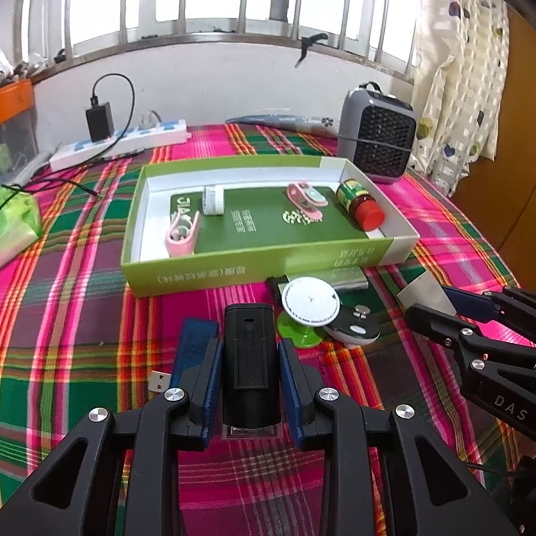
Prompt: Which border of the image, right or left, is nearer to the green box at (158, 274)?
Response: Left.

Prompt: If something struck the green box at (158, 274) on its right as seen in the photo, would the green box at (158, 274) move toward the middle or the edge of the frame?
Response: The edge.

